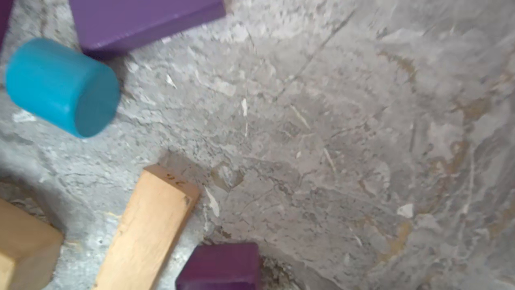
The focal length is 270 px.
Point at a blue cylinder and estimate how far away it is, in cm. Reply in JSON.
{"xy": [61, 85], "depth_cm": 9.9}
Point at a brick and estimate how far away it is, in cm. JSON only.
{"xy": [218, 280], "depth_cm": 9.7}
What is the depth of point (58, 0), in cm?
12.6
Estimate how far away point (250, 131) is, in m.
0.118
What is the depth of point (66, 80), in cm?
9.9
